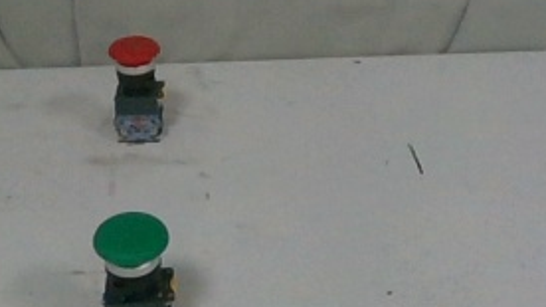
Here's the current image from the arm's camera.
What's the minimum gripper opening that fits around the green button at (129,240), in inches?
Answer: Approximately 1.4 inches.
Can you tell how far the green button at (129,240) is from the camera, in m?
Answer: Approximately 0.395 meters.
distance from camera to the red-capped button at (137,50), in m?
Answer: Approximately 0.576 meters.
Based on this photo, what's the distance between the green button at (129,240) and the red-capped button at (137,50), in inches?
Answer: Approximately 8.3 inches.
